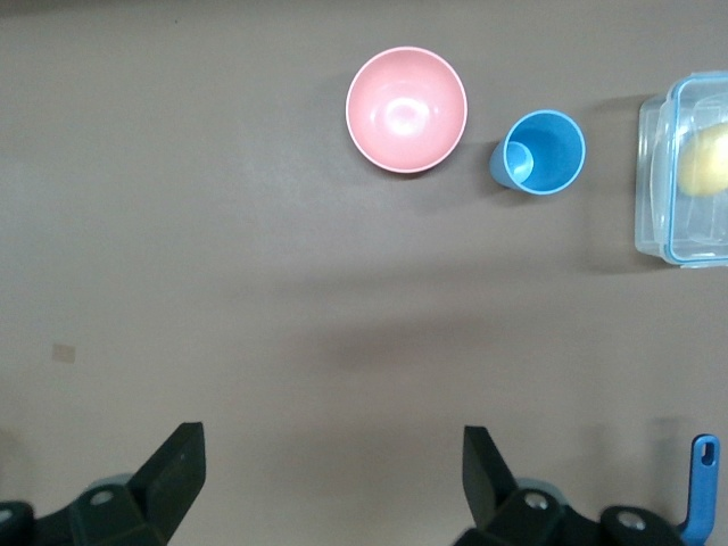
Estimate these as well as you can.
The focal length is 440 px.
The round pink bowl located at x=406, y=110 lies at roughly 20.9 in from the camera.
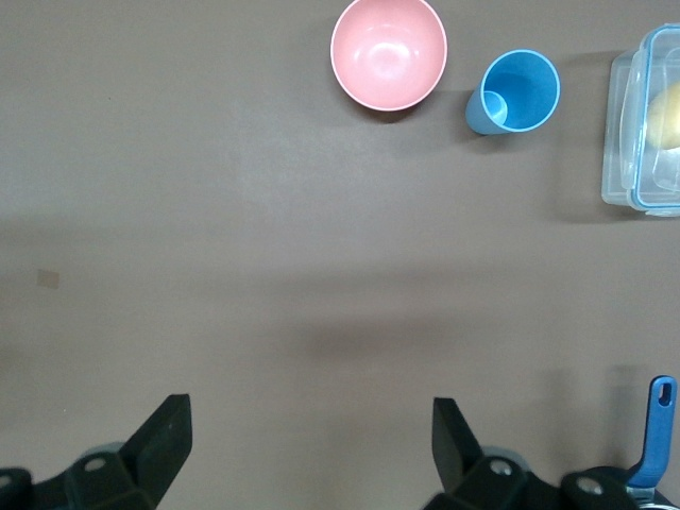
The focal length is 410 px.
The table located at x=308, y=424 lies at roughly 23.3 in from the camera.
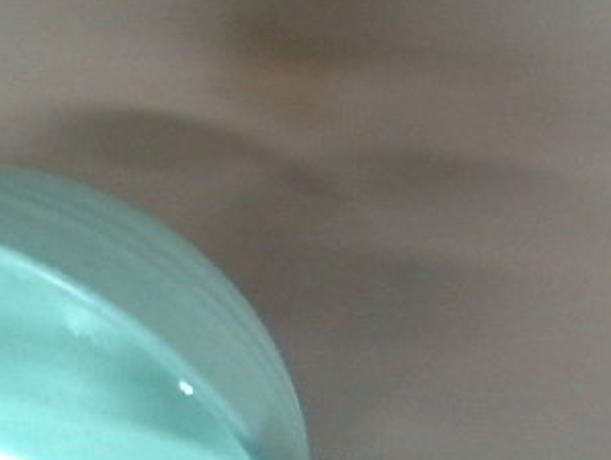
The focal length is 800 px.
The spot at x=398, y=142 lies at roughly 8.5 in from the camera.
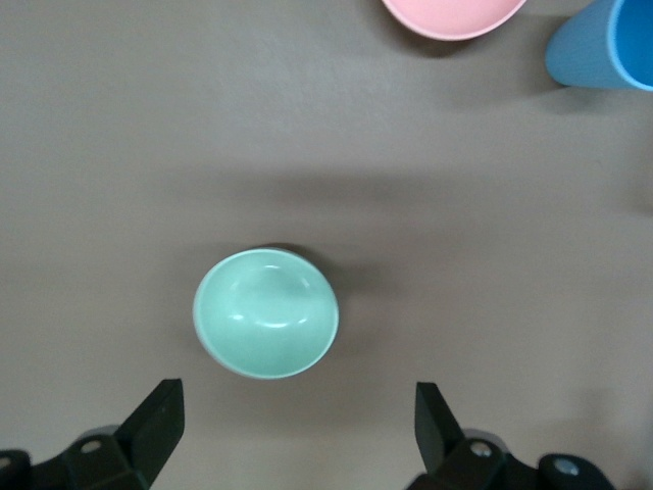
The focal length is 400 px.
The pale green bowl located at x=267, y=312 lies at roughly 16.6 in from the camera.
